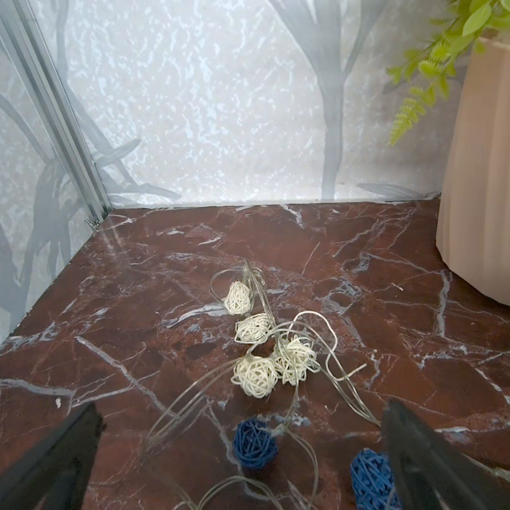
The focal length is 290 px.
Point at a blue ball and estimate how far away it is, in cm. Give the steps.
Pixel: (255, 445)
Edges: (235, 454), (269, 434)
Span in pixels = √((269 - 235)² + (454 - 434)²) = 39 px
Real span ≈ 2.4 cm
Distance from the camera = focal length × real span / span in pixels = 290 × 2.4 / 39 = 17.8 cm
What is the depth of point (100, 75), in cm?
39.0
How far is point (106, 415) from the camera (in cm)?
22.5
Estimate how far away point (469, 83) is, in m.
0.22
